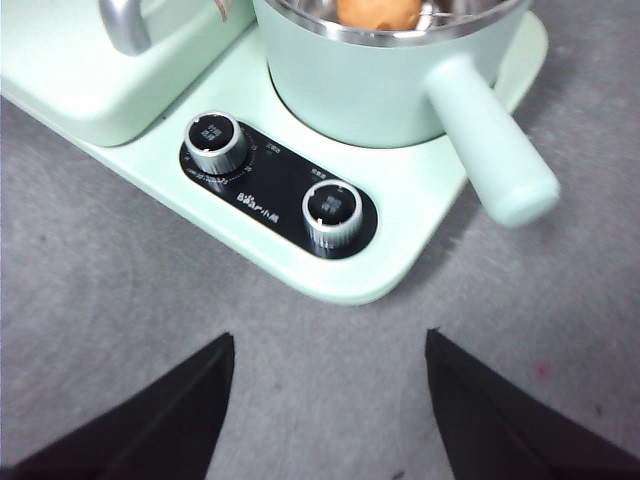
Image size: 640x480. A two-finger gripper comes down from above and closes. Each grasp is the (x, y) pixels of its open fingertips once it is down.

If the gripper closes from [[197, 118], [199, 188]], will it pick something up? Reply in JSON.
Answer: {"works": true}

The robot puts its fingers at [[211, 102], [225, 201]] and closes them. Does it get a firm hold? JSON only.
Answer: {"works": true}

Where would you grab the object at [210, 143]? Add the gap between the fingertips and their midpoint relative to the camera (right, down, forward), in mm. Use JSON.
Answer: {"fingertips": [[176, 166], [260, 133]], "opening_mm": 55, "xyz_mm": [-67, -55, 279]}

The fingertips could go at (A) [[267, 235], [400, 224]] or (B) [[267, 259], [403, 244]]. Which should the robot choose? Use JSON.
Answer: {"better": "A", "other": "slips"}

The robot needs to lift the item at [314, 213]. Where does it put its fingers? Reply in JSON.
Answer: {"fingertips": [[286, 220], [379, 216]]}

